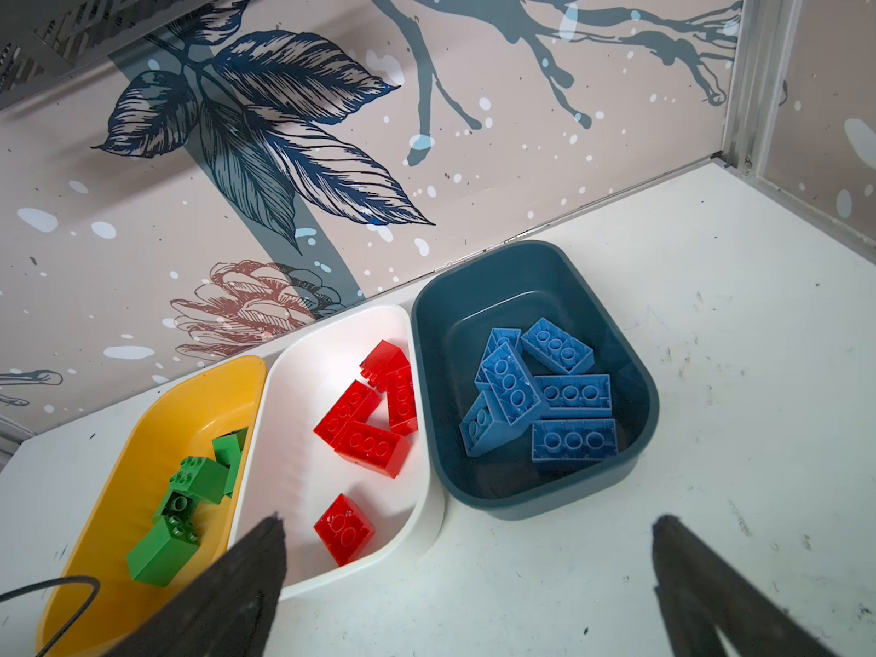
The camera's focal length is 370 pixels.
<question>If the gripper wants to steer clear of the dark teal plastic tub at [523, 283], which way should it move laterally?</question>
<answer>left</answer>
<question>Starting from the dark teal plastic tub at [523, 283], which way in the image do you go to reach the blue oblong lego at [578, 393]: up or down?</question>
<answer>down</answer>
<question>To line up sideways with the white plastic tub at [297, 475], should the gripper move to the left or to the right?</question>
<answer>left</answer>
<question>Which way along the image's horizontal axis does the small blue plastic studded brick at [571, 443] need to go to meet the white plastic tub at [297, 475]? Reply with left or right.</question>
<answer>left</answer>
